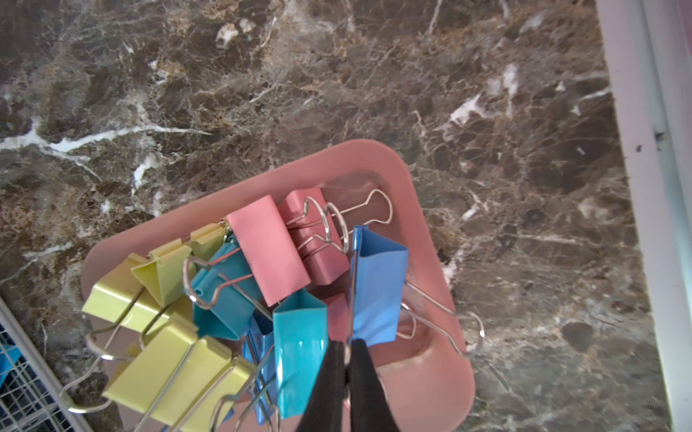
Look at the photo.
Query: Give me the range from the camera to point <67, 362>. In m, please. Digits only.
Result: 0.188
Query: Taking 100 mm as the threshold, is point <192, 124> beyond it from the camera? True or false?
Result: true
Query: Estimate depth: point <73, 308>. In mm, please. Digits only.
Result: 185
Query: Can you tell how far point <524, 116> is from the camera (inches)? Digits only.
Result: 5.4
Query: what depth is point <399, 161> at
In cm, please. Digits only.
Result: 14.7
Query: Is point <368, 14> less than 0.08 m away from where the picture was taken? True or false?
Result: false
